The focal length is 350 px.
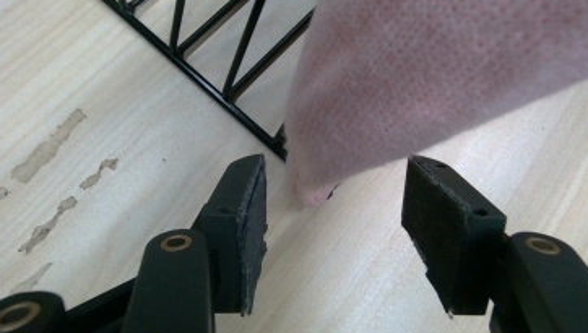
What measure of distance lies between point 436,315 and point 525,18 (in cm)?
14.9

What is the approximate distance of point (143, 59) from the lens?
0.554 feet

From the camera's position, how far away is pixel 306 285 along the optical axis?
159 mm

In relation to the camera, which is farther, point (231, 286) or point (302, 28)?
point (302, 28)

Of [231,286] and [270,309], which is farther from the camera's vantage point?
[270,309]

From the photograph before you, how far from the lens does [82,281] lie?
5.94 inches

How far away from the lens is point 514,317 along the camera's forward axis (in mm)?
64

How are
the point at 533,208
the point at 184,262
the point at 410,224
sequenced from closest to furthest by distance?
the point at 184,262 → the point at 410,224 → the point at 533,208

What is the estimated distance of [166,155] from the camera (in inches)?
6.39

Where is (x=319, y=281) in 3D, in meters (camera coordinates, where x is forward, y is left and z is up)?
(0.160, -0.011, -0.052)

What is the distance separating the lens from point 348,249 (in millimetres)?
163

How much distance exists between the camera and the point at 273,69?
0.573 feet

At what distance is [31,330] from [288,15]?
16.7 cm

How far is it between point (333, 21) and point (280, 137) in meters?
0.097

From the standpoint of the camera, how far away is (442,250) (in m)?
0.080

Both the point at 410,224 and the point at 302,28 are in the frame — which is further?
the point at 302,28

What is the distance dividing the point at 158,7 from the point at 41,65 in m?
0.060

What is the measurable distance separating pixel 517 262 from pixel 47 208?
6.81 inches

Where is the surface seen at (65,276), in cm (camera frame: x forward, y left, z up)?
(15.1, 9.6, -4.6)

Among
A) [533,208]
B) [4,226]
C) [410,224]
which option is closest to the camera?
[410,224]

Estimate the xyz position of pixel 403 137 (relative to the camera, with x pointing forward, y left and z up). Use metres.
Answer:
(0.073, -0.023, 0.006)

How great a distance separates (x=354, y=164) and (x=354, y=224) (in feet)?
0.277

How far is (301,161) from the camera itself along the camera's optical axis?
104 millimetres
